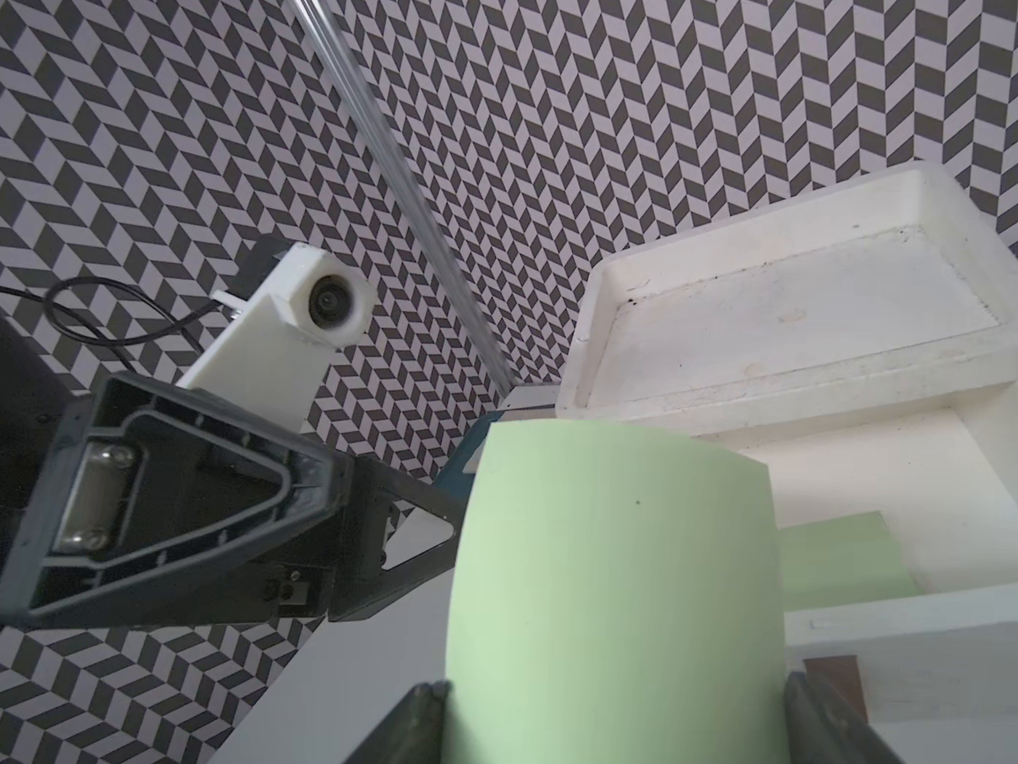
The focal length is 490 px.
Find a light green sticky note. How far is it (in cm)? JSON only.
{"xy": [615, 626], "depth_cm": 8.9}
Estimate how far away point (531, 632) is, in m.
0.087
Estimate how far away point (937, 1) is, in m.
0.427
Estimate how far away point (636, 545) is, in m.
0.099
